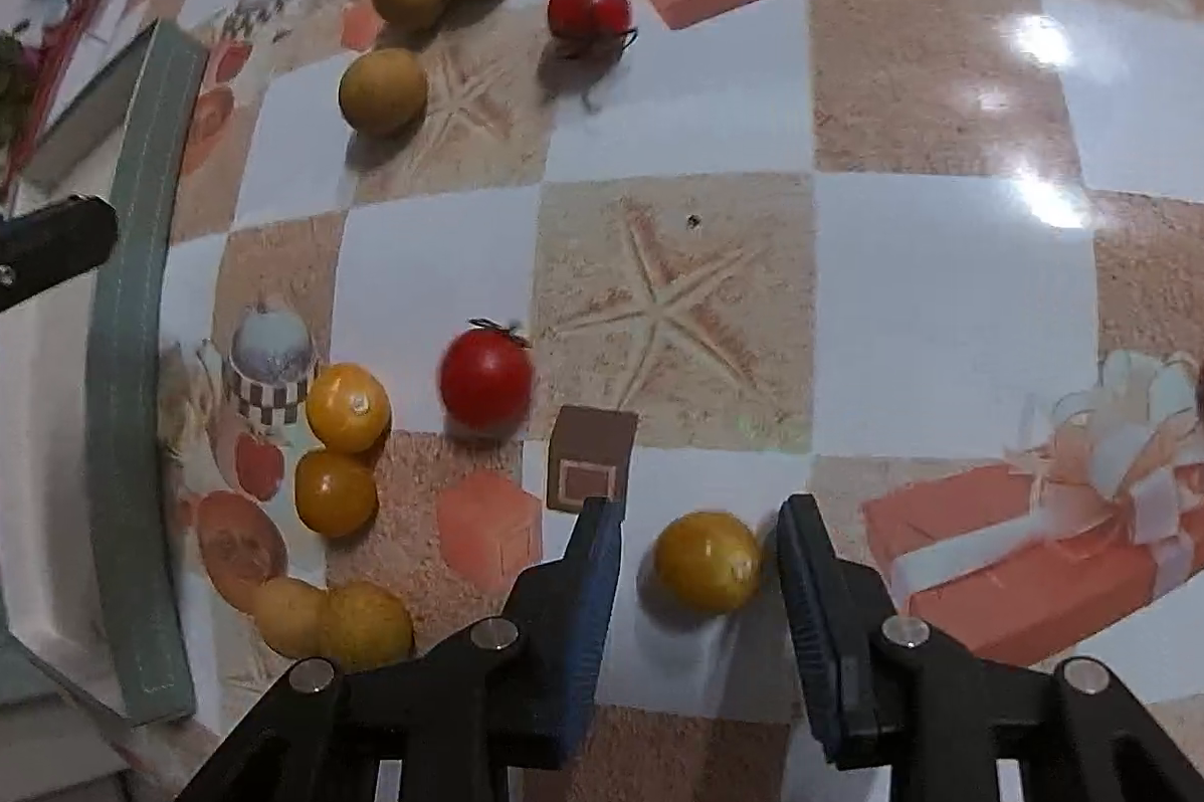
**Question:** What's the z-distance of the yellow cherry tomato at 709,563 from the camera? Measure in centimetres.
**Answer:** 11.6

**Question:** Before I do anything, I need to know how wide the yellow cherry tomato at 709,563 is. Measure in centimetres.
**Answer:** 2.2

